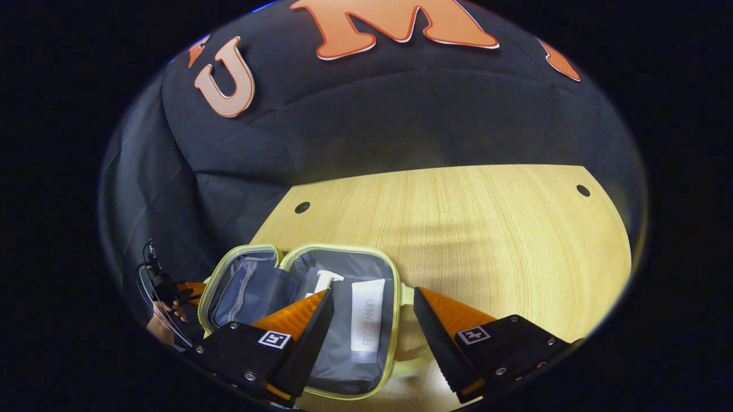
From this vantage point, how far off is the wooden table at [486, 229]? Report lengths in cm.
approximately 30.3 cm
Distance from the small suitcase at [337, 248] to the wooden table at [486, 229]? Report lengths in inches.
approximately 11.1 in
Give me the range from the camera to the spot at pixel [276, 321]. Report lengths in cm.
approximately 8.5 cm
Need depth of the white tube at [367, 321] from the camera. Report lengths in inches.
approximately 8.4 in
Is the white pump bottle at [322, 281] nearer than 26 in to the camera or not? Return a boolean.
true
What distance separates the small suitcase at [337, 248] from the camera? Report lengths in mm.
approximately 288 mm
